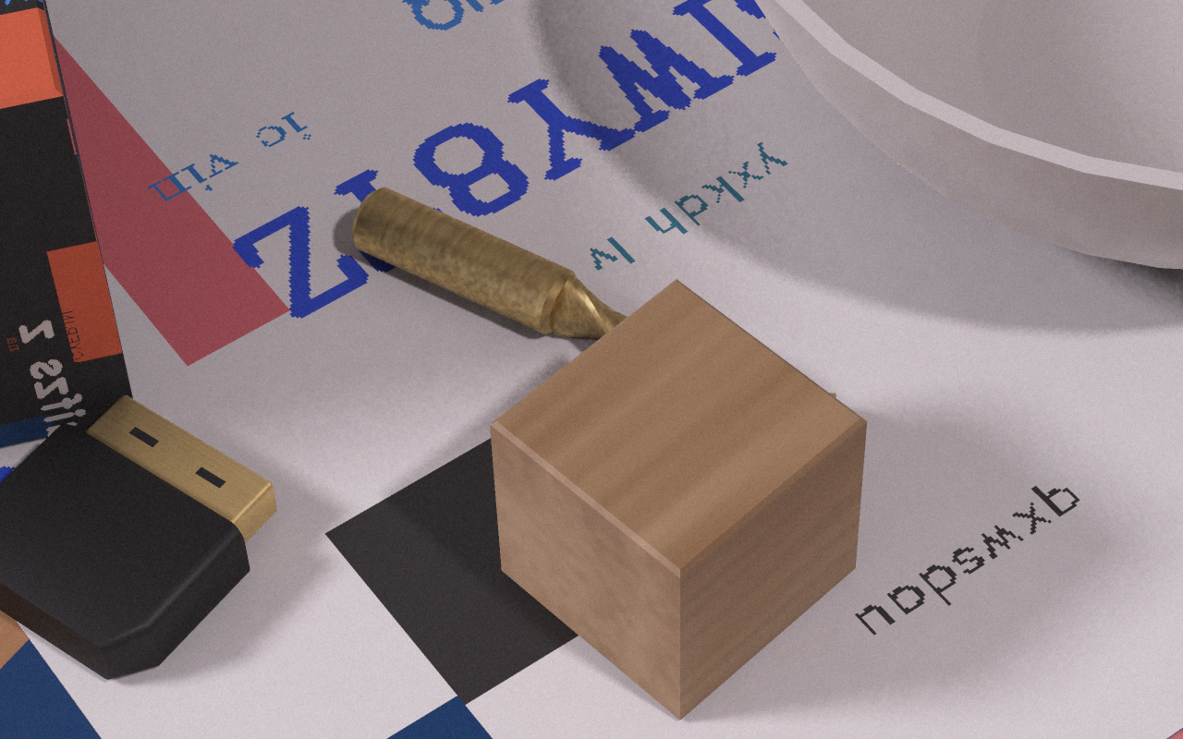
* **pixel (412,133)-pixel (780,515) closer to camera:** pixel (780,515)
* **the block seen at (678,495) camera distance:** 0.388 m
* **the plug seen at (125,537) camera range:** 0.416 m
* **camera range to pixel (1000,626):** 0.416 m
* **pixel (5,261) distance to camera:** 0.409 m
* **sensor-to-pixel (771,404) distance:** 0.397 m
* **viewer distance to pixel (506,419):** 0.396 m
